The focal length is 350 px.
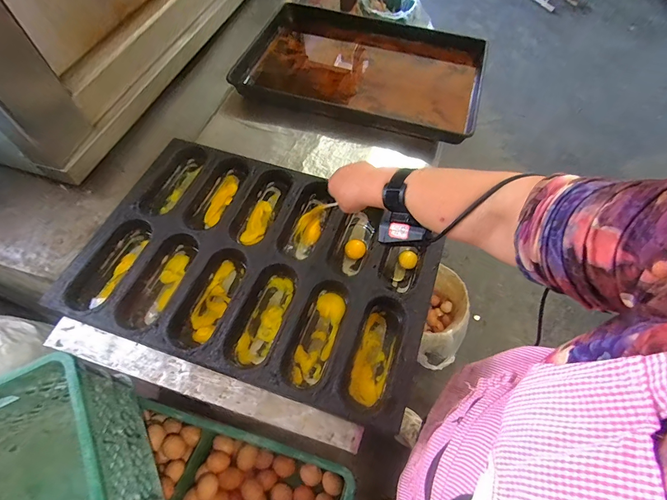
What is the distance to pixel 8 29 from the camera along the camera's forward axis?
1.993 ft

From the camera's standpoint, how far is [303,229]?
2.218ft

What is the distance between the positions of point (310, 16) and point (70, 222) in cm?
84.0

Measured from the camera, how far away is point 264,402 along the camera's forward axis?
0.539 m

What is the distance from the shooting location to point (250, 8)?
1.231 metres

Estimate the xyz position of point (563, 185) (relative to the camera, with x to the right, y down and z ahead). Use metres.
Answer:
(0.209, -0.058, 0.310)

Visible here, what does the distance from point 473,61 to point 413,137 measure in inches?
13.77

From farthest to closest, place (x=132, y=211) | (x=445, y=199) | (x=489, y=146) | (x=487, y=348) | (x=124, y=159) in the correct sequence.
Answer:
(x=489, y=146), (x=487, y=348), (x=124, y=159), (x=132, y=211), (x=445, y=199)

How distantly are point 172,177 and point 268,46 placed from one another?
0.516m

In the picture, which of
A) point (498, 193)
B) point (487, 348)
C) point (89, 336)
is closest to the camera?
point (498, 193)

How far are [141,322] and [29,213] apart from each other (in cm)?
41.2

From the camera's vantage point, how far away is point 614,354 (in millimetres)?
218

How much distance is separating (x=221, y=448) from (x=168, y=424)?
12.6 cm

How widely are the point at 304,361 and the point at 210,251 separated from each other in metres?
0.250

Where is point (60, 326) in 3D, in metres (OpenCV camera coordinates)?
(-0.454, 0.129, 0.609)

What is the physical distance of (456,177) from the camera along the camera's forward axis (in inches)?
16.31

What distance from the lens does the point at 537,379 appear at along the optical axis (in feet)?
0.868

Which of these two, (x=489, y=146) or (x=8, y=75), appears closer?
(x=8, y=75)

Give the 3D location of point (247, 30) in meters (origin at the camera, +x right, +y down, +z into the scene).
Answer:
(-0.278, -0.717, 1.180)

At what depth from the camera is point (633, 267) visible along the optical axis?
0.229 metres

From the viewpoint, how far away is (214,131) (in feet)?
2.799

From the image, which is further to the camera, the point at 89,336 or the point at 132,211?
the point at 132,211

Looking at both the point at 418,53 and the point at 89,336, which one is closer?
the point at 89,336
